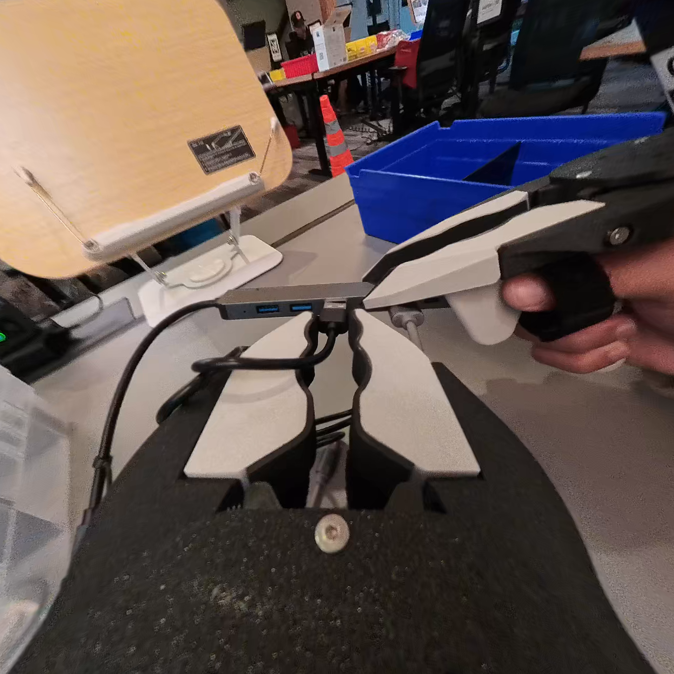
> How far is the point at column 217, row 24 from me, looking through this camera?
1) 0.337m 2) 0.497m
1
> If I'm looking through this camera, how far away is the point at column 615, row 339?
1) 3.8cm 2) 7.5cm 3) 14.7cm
3
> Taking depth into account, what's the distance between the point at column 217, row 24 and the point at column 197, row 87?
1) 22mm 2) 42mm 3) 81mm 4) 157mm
3
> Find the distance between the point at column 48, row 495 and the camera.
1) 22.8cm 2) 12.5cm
1
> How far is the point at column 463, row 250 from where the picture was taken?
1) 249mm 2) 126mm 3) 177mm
2
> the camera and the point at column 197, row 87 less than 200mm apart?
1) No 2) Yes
1
